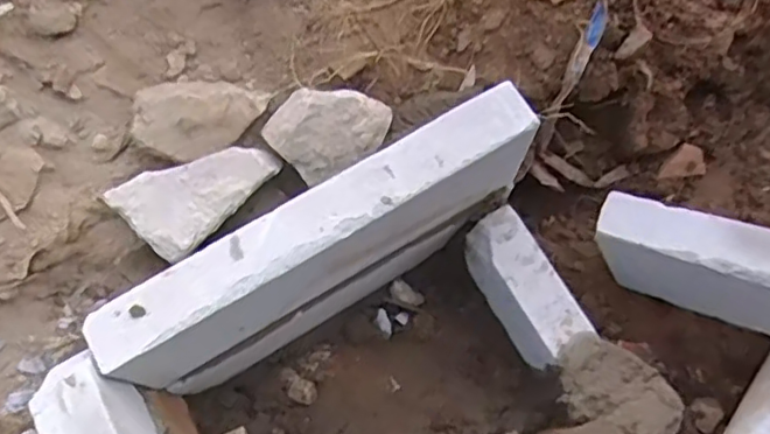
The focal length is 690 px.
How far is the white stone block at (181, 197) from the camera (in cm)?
93.5
